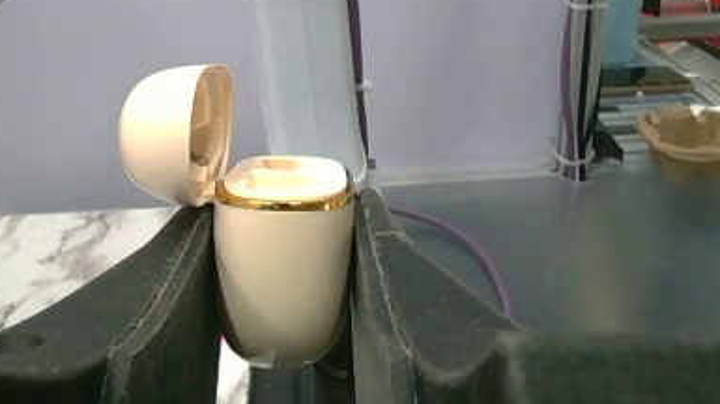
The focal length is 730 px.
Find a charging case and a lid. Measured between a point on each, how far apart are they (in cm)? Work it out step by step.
Charging case: at (285, 208), depth ≈ 11.9 cm
Lid: at (176, 115), depth ≈ 12.5 cm
Gap across the image ≈ 2.4 cm
Depth gap = 12.5 - 11.9 = 0.6 cm
Distance = √(gap across the image² + depth gap²) = √(2.4² + 0.6²) = 2.5 cm
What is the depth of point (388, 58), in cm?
75.8
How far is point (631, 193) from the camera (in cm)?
73.1
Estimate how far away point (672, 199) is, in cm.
72.0
